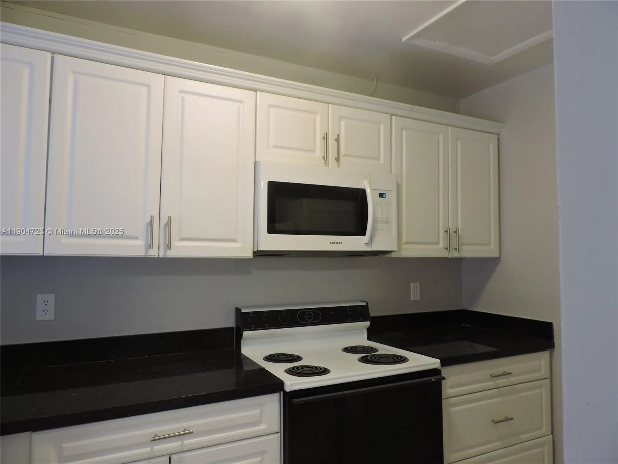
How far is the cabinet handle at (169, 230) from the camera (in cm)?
173.8
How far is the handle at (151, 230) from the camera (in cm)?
170.9
